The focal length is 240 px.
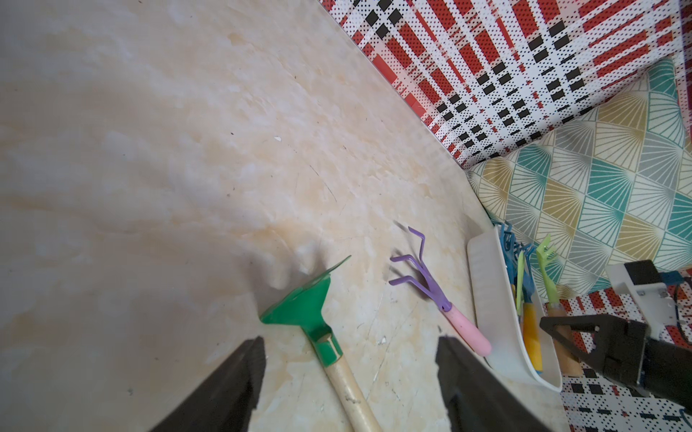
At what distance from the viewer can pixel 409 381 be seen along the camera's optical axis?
0.837ft

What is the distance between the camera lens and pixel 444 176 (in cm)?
54.5

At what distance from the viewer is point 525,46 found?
19.32 inches

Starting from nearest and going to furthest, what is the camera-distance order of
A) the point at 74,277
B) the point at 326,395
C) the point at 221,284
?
the point at 74,277 → the point at 221,284 → the point at 326,395

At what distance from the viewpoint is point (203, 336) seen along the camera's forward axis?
15.1cm

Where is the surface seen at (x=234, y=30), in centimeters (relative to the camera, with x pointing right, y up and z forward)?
(-12.4, 18.4, 26.0)

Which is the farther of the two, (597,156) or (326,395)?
(597,156)

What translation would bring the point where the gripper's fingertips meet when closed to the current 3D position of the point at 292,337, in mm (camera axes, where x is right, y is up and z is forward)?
(-44, -40, 93)

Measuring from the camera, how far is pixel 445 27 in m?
0.485

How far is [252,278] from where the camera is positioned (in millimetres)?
184

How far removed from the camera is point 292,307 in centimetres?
19.1

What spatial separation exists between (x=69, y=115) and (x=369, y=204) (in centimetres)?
26.3

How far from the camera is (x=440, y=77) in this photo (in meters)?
0.563

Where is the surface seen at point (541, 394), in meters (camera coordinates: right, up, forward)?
(0.389, -0.343, 0.491)

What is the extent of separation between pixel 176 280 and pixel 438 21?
23.07 inches

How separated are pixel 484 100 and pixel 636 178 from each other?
0.328m

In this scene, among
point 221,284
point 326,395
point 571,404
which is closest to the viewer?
point 221,284

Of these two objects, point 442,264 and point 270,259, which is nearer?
point 270,259

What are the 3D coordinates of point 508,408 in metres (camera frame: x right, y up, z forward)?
(0.040, -0.046, 0.060)

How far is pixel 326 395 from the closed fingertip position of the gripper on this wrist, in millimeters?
127

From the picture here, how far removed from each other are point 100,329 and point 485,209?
747mm

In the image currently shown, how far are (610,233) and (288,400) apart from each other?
2.279 ft

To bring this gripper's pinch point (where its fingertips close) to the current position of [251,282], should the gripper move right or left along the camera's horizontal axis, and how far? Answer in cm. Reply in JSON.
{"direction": "left", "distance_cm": 7.4}

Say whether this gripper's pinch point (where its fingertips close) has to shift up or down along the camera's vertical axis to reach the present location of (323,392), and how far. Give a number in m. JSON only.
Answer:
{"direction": "down", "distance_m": 0.080}

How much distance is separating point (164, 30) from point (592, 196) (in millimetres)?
746

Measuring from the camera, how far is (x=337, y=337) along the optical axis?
215mm

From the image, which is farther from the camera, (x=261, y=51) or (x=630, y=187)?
(x=630, y=187)
